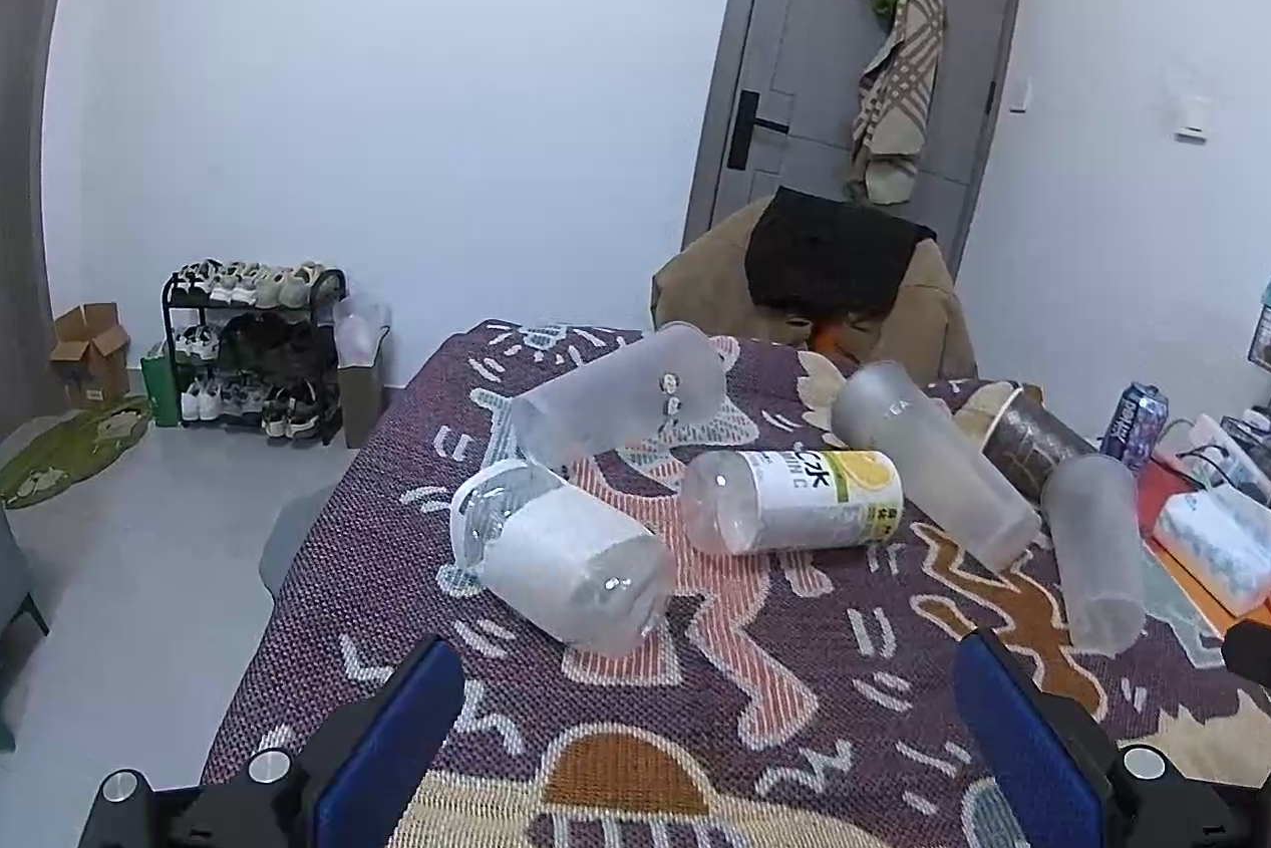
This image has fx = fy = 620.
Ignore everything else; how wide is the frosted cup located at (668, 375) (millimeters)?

~68mm

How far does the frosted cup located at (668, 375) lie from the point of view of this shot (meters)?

~0.454m

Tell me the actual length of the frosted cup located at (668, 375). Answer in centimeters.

~16.6cm

